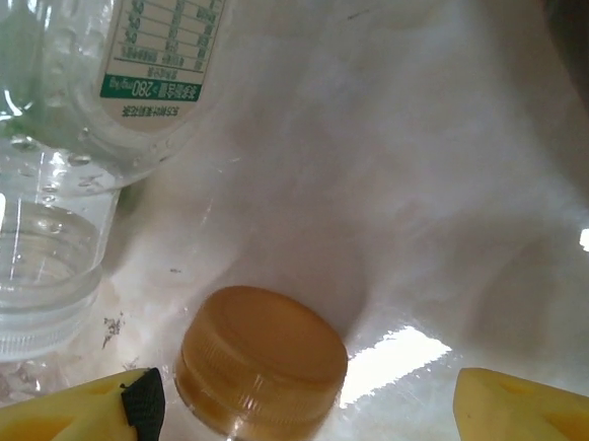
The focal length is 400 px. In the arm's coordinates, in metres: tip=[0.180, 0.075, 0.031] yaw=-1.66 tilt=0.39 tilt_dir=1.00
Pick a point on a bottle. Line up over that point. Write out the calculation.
Bottle: at (262, 362)
Going straight down, the gripper lands at: (315, 377)
Error right in the picture ≈ -0.011 m
Error up in the picture ≈ 0.005 m
Picture right, in the arm's axes = (cos(yaw), sin(yaw)) = (cos(-1.66), sin(-1.66)) = (-0.089, -0.996)
Picture up, in the arm's axes = (-sin(yaw), cos(yaw)) = (0.996, -0.089)
Move = error right · picture right + error up · picture up = -0.011 · (-0.089, -0.996) + 0.005 · (0.996, -0.089) = (0.006, 0.011) m
New position = tip + move = (0.180, 0.075) + (0.006, 0.011) = (0.186, 0.086) m
Length of the move = √(0.006² + 0.011²) = 0.013 m
Lined up before the move (within 0.02 m)? 0.013 < 0.02, so yes
